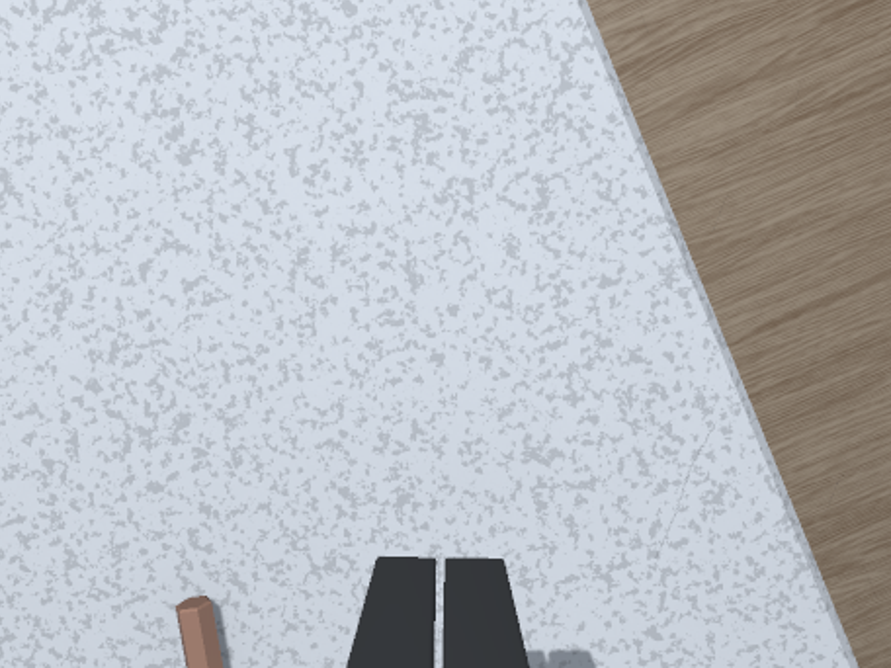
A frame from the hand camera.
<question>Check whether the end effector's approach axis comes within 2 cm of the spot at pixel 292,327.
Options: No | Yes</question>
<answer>No</answer>
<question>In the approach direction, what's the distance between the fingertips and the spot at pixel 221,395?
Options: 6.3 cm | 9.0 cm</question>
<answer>6.3 cm</answer>
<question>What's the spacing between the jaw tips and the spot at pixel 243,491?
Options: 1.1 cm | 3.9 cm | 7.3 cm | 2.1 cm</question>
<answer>7.3 cm</answer>
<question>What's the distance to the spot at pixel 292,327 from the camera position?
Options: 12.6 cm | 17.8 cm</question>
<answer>17.8 cm</answer>
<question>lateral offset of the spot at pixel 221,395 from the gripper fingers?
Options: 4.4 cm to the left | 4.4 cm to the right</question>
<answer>4.4 cm to the left</answer>
